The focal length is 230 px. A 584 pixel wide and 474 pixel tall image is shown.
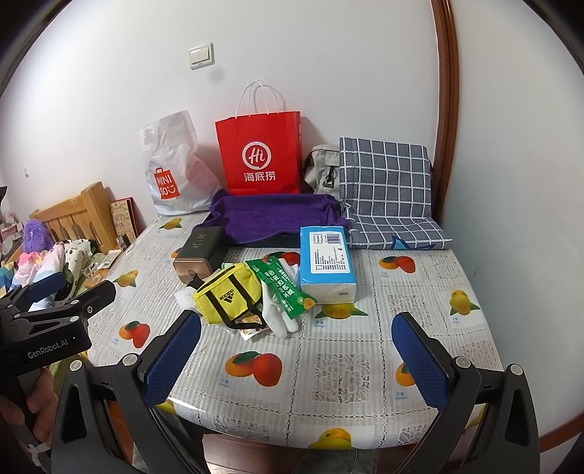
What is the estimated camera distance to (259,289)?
0.342 metres

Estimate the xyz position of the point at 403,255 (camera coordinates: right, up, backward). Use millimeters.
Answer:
(241, -16, -471)

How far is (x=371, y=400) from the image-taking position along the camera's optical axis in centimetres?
23.6

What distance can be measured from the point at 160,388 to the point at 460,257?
0.789 meters

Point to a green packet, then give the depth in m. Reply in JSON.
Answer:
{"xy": [283, 282], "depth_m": 0.344}

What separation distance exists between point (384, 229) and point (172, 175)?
0.587m

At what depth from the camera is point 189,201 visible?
62.1 centimetres

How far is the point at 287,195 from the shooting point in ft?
2.119

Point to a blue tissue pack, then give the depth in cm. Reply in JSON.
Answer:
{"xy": [327, 257], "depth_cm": 38.6}

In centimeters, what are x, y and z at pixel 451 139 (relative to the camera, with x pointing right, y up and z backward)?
(51.4, 35.9, -55.2)

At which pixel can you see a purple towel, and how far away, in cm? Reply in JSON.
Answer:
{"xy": [277, 215], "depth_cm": 61.7}

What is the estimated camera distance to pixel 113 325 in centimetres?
32.8

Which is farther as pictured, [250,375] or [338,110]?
[338,110]

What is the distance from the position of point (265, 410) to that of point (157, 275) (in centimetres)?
38.2

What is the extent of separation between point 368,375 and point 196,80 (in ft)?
2.960

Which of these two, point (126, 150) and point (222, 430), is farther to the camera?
point (126, 150)

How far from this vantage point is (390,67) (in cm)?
48.8

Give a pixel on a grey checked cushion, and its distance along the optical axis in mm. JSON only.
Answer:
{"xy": [387, 190], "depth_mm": 554}

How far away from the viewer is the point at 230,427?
21.8cm

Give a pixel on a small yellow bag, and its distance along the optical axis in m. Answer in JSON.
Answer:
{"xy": [228, 294], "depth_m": 0.343}

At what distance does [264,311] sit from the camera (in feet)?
1.042

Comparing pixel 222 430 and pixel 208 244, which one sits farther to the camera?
pixel 208 244
